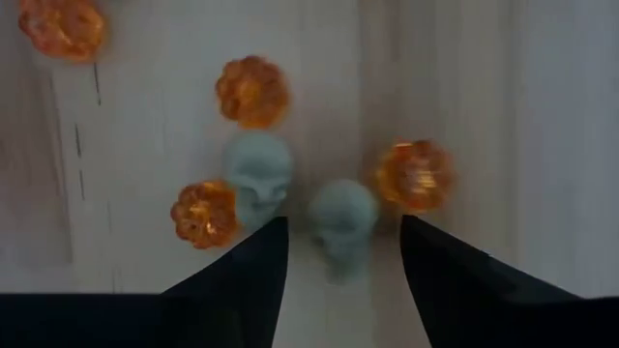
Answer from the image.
Q1. If the orange pumpkin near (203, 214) were pushed a little toward the left edge of the frame, would it get farther from the centre?
A1. Yes.

Q2. Reading the picture as a north-up map, is the orange Halloween decoration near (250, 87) further south than the orange pumpkin?
A2. No.

Q3. Should a planner that only sees the left half of the picture be able to grasp the orange pumpkin?
A3. Yes.

